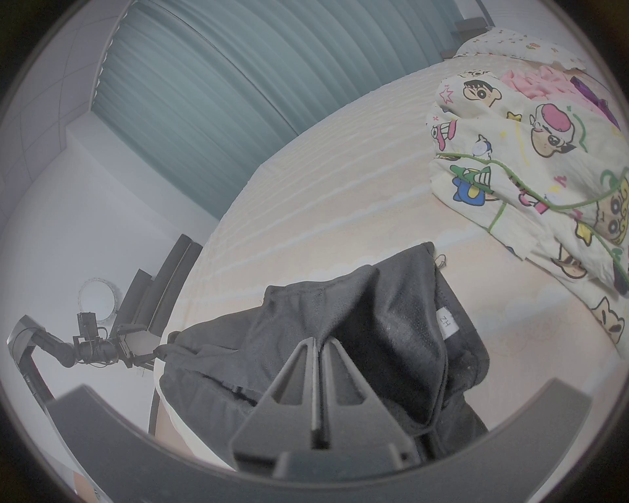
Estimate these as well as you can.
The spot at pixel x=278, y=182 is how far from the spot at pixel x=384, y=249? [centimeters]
47.4 centimeters.

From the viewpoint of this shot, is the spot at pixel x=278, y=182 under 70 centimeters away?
Yes.

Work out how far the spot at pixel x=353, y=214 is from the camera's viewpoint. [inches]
8.6 inches.

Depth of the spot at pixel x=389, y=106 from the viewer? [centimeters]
39.3 centimeters.

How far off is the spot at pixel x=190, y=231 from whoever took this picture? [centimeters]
192.9 centimeters.

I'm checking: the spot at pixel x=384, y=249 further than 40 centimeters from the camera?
No.

